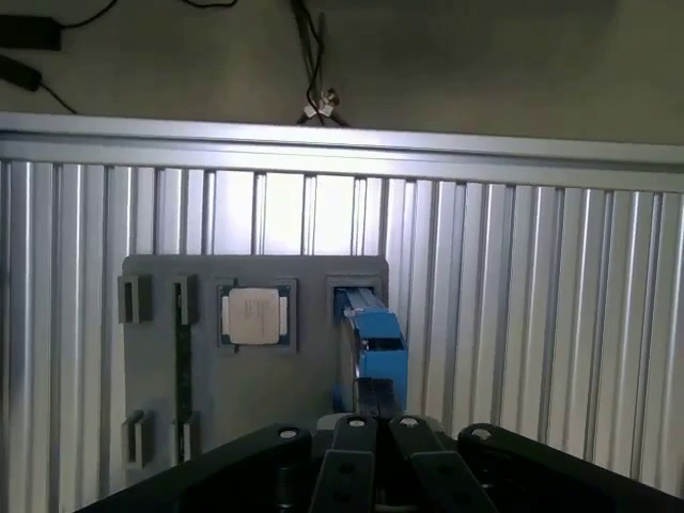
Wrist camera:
Distance of the disk at (374, 340) from the lens? Tell me briefly.
Answer: Relative to the camera, the disk at (374, 340) sits at a depth of 176 millimetres.
Depth reading at the plate at (311, 386)? Tell me briefly.
Answer: From the lens, the plate at (311, 386) is about 330 millimetres away.
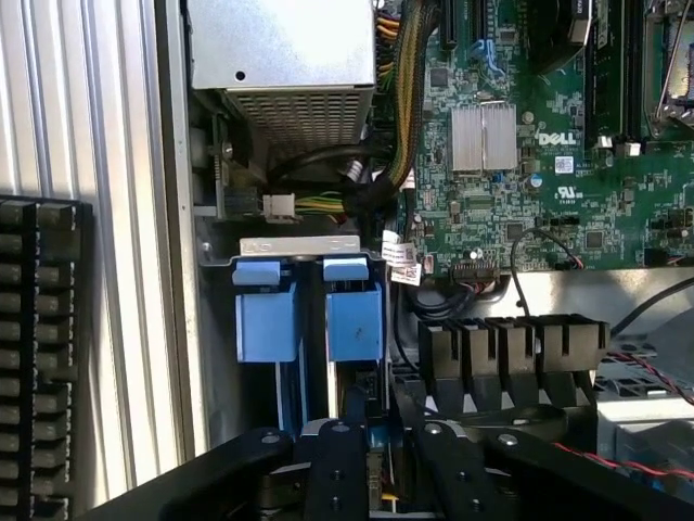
Distance of the surface at (126, 93) from the lens? Tell me briefly.
Answer: Relative to the camera, the surface at (126, 93) sits at a depth of 307 millimetres.
Depth reading at the Dell motherboard at (542, 162)? Tell me briefly.
Answer: From the lens, the Dell motherboard at (542, 162) is about 297 millimetres away.
